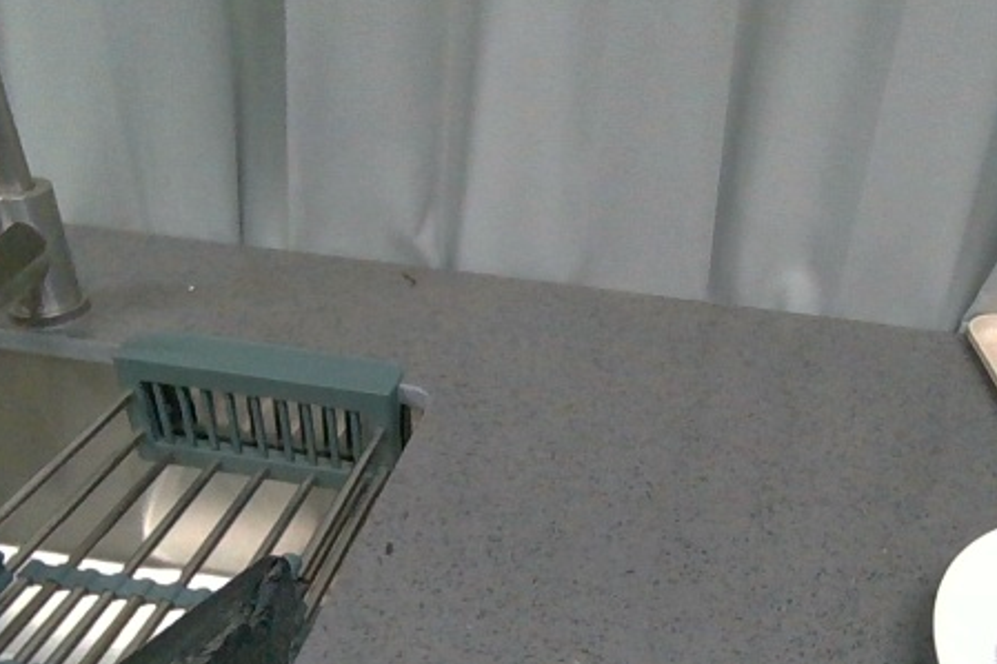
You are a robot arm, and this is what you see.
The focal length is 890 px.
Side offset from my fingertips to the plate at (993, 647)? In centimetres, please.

Roughly 17.9 cm to the right.

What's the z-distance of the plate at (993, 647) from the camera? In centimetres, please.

Approximately 39.4 cm.

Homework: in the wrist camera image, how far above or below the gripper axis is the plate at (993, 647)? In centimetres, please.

Move 21.6 cm down.

